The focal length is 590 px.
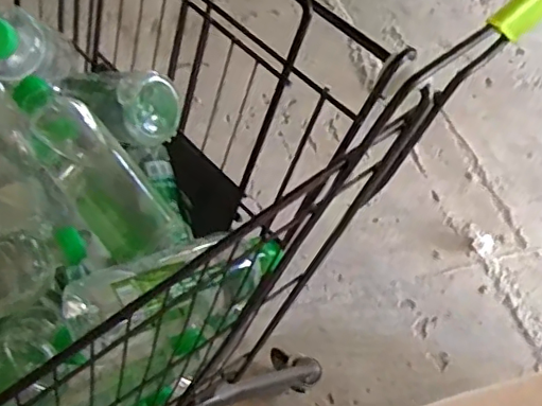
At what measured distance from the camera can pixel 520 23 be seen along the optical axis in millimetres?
401

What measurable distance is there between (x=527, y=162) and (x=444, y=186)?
0.717ft

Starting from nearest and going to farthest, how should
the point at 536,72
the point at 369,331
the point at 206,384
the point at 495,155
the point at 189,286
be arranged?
the point at 189,286, the point at 206,384, the point at 369,331, the point at 495,155, the point at 536,72

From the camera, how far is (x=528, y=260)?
135.4cm

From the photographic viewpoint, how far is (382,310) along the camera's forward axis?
1.261 m

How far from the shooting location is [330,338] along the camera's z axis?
1.245 m

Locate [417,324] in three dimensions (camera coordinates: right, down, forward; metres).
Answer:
(0.295, 0.250, 1.247)

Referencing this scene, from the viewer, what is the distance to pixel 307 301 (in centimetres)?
126.8

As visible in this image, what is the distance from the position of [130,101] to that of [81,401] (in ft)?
0.888

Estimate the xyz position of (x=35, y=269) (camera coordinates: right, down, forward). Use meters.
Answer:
(-0.197, 0.056, 0.476)

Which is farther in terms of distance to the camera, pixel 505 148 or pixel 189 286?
pixel 505 148

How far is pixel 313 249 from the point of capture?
4.298 ft

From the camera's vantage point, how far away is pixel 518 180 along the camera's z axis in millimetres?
1476

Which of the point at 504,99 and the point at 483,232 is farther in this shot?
the point at 504,99

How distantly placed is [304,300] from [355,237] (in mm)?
187

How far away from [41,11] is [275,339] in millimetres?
808

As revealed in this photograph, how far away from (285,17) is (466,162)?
2.198ft

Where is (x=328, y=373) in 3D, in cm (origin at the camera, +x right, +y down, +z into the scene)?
(11.5, 34.8, 121.4)

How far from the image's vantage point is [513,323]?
1.273 m

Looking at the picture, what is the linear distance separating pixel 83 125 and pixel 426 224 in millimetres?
1015

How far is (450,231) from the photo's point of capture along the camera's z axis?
1385mm

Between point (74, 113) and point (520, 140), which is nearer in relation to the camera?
point (74, 113)

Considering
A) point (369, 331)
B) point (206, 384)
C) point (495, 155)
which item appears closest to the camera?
point (206, 384)
